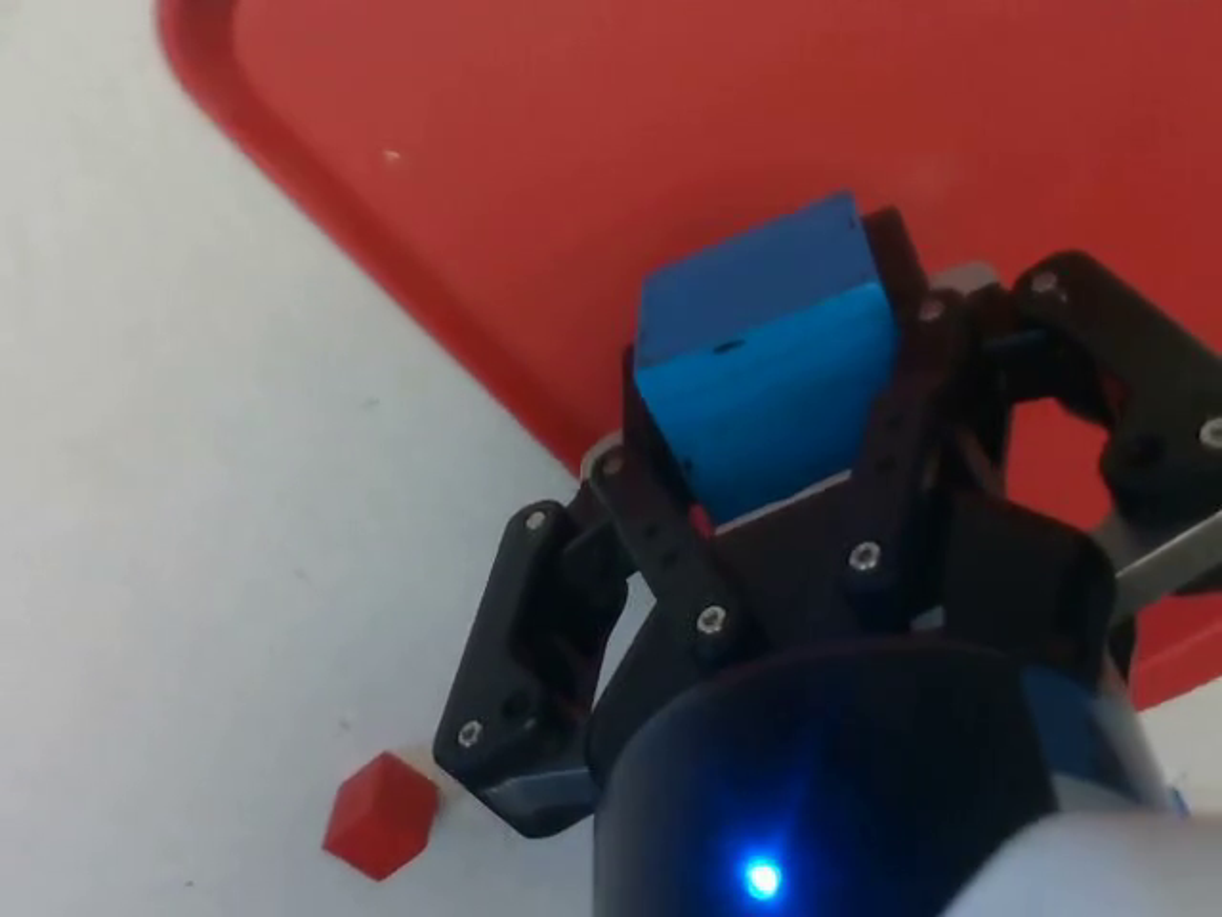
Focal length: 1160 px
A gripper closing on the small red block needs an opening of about 0.040 metres.
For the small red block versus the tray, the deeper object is the small red block.
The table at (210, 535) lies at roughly 0.398 metres from the camera.
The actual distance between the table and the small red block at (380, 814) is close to 0.118 metres.
